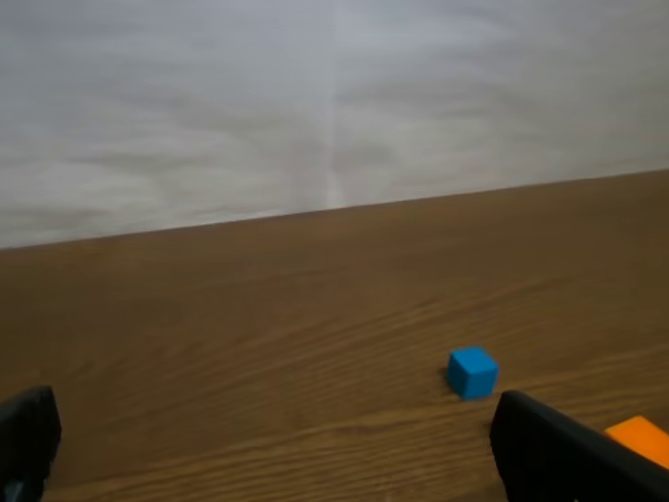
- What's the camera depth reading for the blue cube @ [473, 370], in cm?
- 34 cm.
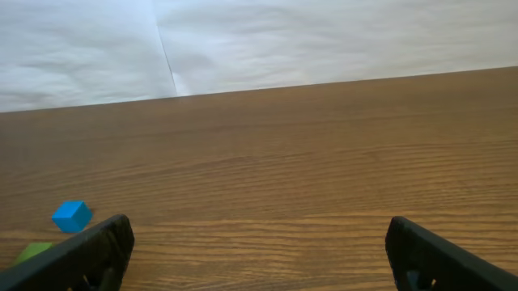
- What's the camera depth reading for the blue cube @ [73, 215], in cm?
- 31 cm.
